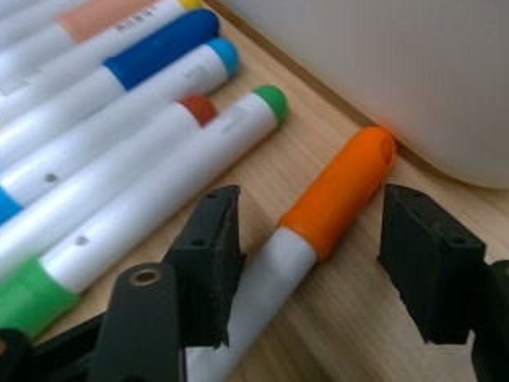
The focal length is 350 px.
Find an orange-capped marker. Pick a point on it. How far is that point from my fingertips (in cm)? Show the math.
Where the fingertips would meet: at (308, 207), depth ~ 11.2 cm
Orange-capped marker: at (316, 221), depth ~ 10.2 cm
Forward = object depth - fingertip depth = 10.2 - 11.2 = -1.0 cm
Right of the fingertips ~ 0.1 cm
Down from the fingertips ~ 0.3 cm
Total distance = sqrt(forward**2 + right**2 + down**2) = sqrt((-1.0)**2 + 0.1**2 + 0.3**2) = 1.0 cm
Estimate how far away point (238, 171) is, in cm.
12.2
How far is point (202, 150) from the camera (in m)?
0.111
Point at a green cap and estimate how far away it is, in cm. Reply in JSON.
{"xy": [267, 93], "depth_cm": 12.0}
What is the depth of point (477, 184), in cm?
10.8
